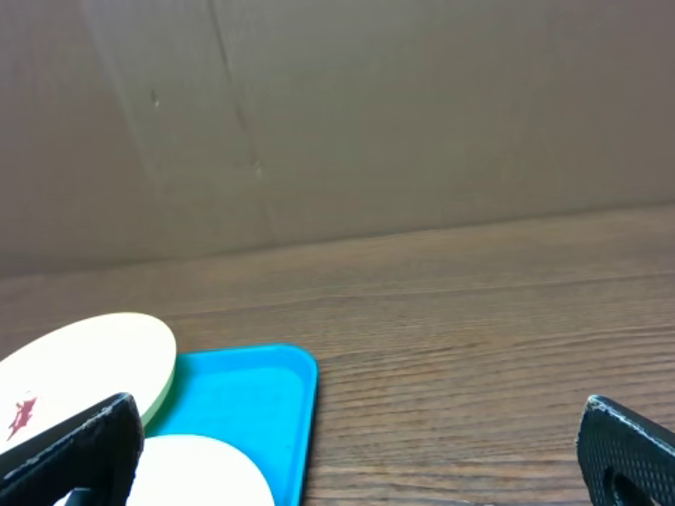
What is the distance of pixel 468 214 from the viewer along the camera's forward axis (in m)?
0.60

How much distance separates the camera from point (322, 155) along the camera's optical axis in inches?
22.98

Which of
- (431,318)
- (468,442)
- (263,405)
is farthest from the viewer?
(431,318)

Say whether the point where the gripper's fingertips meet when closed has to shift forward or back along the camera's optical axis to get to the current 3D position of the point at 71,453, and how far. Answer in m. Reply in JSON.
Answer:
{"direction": "back", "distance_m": 0.020}

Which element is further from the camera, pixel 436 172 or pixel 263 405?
pixel 436 172

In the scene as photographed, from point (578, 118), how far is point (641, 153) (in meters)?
0.09

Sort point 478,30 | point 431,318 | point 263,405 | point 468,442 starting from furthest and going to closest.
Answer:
point 478,30 → point 431,318 → point 263,405 → point 468,442

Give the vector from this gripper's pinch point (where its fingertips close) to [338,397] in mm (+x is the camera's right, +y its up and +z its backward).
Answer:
(-3, -80, -267)

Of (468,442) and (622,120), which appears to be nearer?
(468,442)

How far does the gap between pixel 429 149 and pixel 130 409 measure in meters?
0.52

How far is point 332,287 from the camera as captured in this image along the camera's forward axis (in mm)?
521

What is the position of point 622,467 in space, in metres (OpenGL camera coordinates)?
(0.050, -0.038, -0.078)

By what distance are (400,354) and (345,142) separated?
0.958 ft

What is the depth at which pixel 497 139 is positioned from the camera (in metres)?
0.55

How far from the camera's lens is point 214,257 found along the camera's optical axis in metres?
0.66

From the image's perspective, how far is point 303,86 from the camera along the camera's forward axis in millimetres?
545

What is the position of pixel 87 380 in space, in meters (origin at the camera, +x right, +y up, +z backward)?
(-0.226, -0.116, -0.423)

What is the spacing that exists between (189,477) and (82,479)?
0.811ft

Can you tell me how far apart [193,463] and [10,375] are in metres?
0.23

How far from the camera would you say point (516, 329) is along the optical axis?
1.290 feet

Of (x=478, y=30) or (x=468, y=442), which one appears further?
(x=478, y=30)

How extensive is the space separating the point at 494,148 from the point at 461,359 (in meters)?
0.30

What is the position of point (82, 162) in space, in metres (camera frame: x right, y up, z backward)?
(-0.342, 0.122, -0.625)

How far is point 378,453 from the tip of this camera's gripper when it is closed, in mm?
235

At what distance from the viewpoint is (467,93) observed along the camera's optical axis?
0.53 metres

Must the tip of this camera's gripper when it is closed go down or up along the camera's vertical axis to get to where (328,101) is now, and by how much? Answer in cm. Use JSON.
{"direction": "up", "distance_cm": 21.7}

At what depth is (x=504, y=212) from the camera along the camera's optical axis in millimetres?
594
